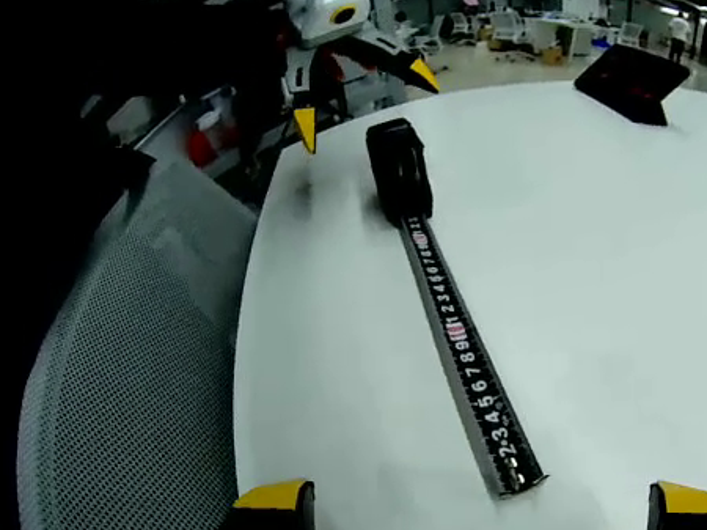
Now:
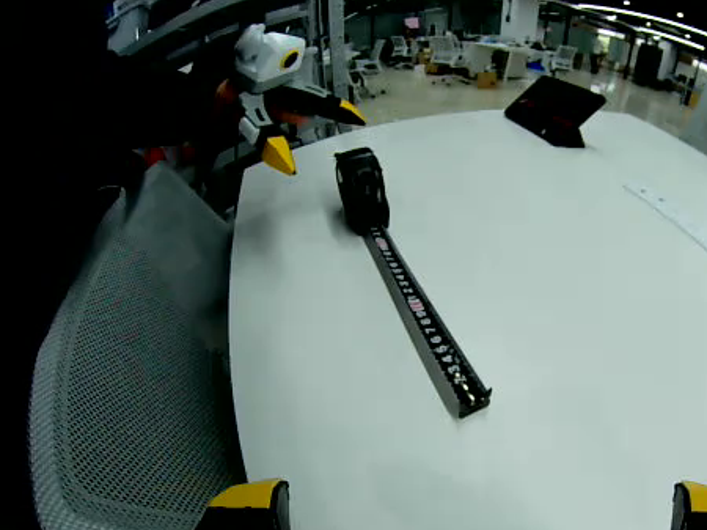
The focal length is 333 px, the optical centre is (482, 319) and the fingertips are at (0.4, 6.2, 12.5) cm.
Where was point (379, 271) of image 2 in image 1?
[412, 270]
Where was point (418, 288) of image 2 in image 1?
[457, 295]
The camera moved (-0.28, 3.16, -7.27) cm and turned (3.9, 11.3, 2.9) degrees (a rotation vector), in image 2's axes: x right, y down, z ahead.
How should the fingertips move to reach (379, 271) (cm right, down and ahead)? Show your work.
Match in image 1: (412, 270)
Lens distortion: too large to triangulate
Depth ≈ 30.3 cm
Right of the camera ≈ -9.8 cm
Down from the camera ≈ -4.5 cm
Offset = (right, down, depth) − fingertips = (-9.8, -4.5, 30.3) − (0.4, 6.2, 12.5) = (-10.2, -10.7, 17.8) cm
Is that point where the fingertips would close? no
